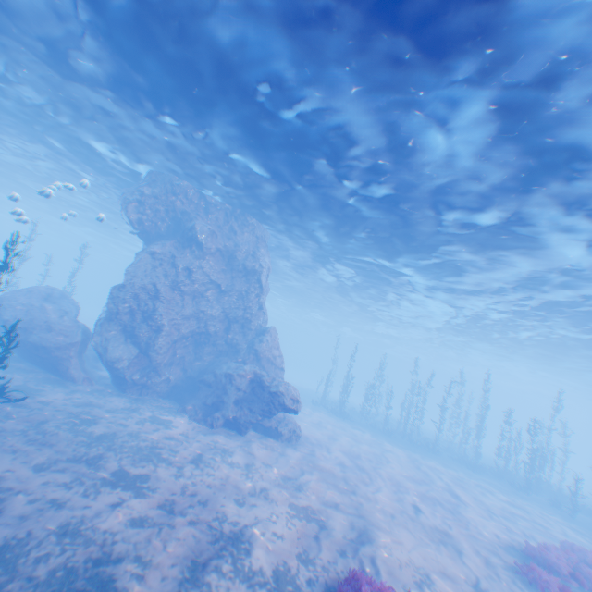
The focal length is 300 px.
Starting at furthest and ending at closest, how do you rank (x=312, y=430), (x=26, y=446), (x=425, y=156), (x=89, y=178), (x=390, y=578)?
1. (x=89, y=178)
2. (x=312, y=430)
3. (x=425, y=156)
4. (x=26, y=446)
5. (x=390, y=578)

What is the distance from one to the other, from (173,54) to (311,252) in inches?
632

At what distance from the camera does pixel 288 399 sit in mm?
14883

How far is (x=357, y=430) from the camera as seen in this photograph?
2559cm

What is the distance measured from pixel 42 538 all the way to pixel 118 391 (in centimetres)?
1053

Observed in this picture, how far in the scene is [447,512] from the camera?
13367mm

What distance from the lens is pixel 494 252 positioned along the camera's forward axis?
15461mm

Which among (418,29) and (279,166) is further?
(279,166)

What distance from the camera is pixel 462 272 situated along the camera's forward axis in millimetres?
18859

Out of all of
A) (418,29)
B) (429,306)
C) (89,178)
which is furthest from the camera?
(429,306)

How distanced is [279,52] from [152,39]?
4.43 m

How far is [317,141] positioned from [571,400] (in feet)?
263

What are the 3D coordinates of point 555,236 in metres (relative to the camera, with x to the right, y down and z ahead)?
(11.08, -2.55, 12.64)

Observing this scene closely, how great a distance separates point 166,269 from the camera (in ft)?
56.2

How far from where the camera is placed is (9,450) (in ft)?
25.9

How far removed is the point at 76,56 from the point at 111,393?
14396 mm

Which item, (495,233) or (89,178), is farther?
(89,178)

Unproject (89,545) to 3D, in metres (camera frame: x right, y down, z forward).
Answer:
(-4.05, 4.89, 5.80)

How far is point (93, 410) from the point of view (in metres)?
12.1

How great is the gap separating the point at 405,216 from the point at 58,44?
15776 millimetres

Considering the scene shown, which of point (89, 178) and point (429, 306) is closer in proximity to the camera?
point (89, 178)

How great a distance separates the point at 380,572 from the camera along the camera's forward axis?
25.4 feet

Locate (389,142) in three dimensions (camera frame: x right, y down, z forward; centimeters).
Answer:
(335, -547, 1057)
